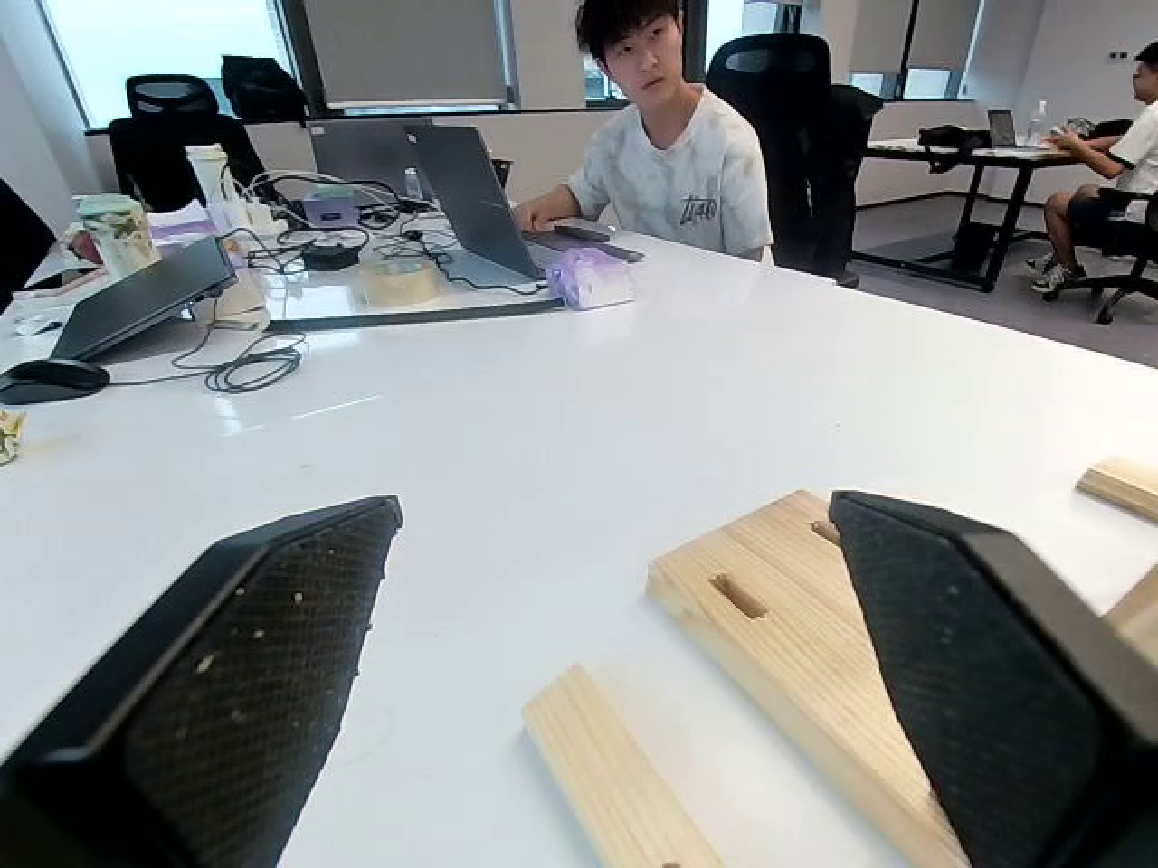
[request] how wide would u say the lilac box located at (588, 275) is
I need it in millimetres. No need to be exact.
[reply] 84
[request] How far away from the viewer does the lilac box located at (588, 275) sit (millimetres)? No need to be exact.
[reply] 770
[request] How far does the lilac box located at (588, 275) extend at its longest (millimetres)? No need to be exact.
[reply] 119
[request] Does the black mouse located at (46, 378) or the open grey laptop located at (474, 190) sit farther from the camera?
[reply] open grey laptop
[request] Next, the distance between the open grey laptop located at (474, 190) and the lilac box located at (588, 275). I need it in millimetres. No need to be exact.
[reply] 290
